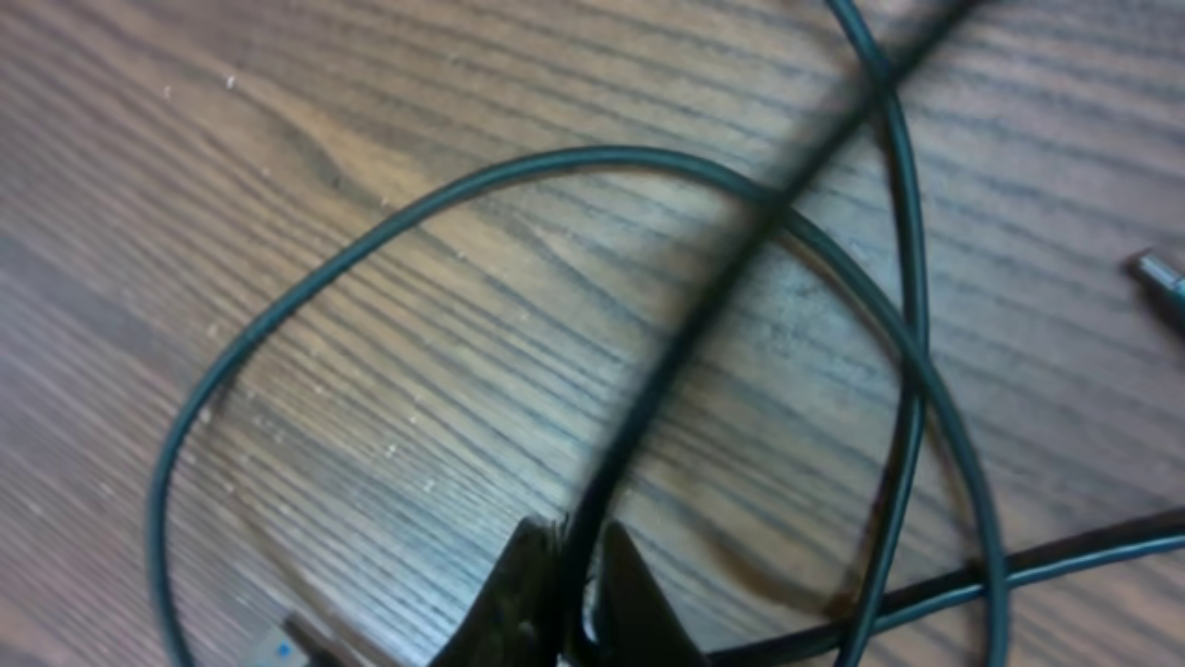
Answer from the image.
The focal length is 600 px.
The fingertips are 0.04 metres off the table.
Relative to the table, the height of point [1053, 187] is 0.00 metres.
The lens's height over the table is 0.14 metres.
